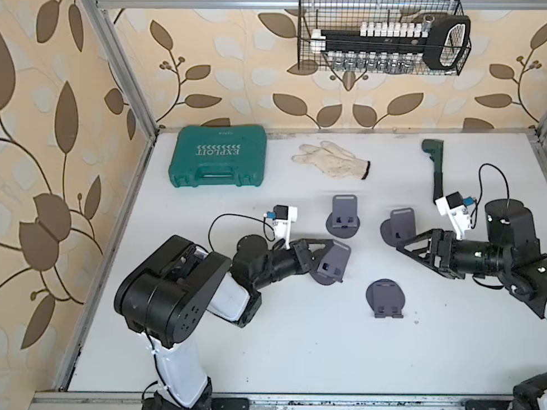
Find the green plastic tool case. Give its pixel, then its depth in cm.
(202, 154), 111.3 cm
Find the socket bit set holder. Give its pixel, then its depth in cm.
(434, 42), 84.5 cm
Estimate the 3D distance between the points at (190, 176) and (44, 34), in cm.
43.3
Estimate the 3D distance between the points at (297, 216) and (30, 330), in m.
0.544
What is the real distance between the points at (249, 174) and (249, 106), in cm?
23.3
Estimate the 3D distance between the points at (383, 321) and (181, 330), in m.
0.492
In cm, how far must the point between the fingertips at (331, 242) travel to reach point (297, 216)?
10.1
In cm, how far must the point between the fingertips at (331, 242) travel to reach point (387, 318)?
19.5
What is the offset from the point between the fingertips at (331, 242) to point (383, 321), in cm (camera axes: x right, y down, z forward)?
10.9, 16.1, -2.1
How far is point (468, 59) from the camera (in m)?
0.865
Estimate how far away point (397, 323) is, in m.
0.873
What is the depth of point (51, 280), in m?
0.832
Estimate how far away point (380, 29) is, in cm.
82.7
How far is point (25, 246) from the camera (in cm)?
74.9
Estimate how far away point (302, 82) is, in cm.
113.3
